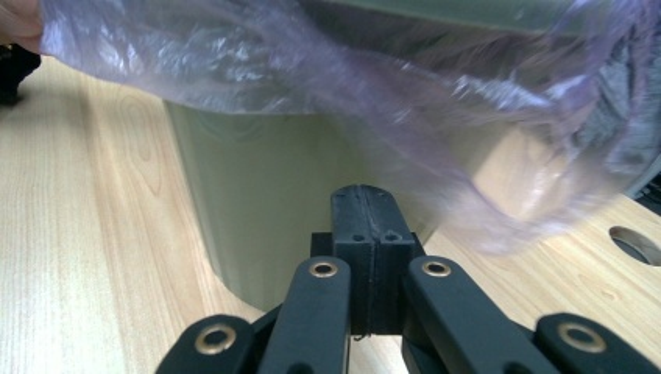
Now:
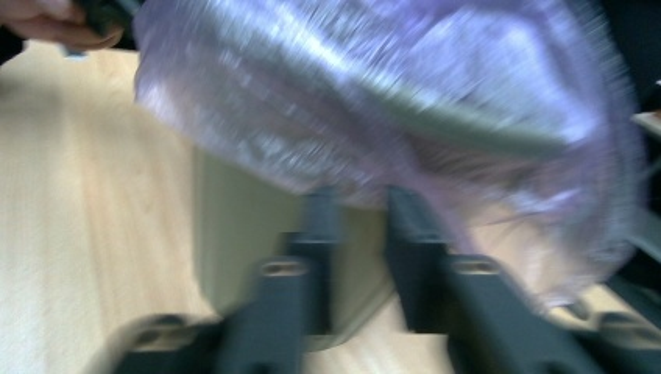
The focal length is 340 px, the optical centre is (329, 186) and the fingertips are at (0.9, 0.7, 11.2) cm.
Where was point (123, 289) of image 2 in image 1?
[135, 271]
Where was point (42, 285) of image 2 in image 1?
[56, 275]
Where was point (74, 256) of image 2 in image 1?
[85, 244]
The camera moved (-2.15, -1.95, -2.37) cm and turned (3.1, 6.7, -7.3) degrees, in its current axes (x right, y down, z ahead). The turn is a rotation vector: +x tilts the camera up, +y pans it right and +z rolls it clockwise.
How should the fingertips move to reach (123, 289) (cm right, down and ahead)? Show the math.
Match in image 1: (135, 271)
Lens distortion: small
Corrected for the turn = (135, 271) rotated by (-3.1, -6.7, 7.3) degrees = (63, 268)
Parallax in x = 63 - 123 = -60 px
Pixels from centre = 63 - 329 = -266 px
Depth = (focal length × move right - pixels from centre × move ahead) / parallax = (340 × (-2.15) - (-266) × (-2.37)) / (-60) = (-731 - 630.42) / (-60) = -1361.42 / (-60) = 22.7 cm
Right of the camera = (x - centre x) × depth / focal length = (123 - 329) × 22.7 / 340 = -13.8 cm
Down from the camera = (y - centre y) × depth / focal length = (289 - 186) × 22.7 / 340 = 6.9 cm
From the fingertips = (right, down, depth) - fingertips = (-13.8, 6.9, 22.7) - (0.9, 0.7, 11.2) = (-14.7, 6.2, 11.5) cm
Would closing now pinch that exact spot? no
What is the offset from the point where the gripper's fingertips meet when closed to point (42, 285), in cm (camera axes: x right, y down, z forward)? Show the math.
Match in image 1: (56, 275)
Lens distortion: small
Corrected for the turn = (56, 275) rotated by (-3.1, -6.7, 7.3) degrees = (-33, 263)
Parallax in x = -33 - 42 = -75 px
Pixels from centre = -33 - 329 = -362 px
Depth = (focal length × move right - pixels from centre × move ahead) / parallax = (340 × (-2.15) - (-362) × (-2.37)) / (-75) = (-731 - 857.94) / (-75) = -1588.94 / (-75) = 21.2 cm
Right of the camera ≈ -18.1 cm
Down from the camera ≈ 6.2 cm
From the fingertips = (right, down, depth) - fingertips = (-18.1, 6.2, 21.2) - (0.9, 0.7, 11.2) = (-19.0, 5.5, 10.0) cm
Would closing now pinch that exact spot? no
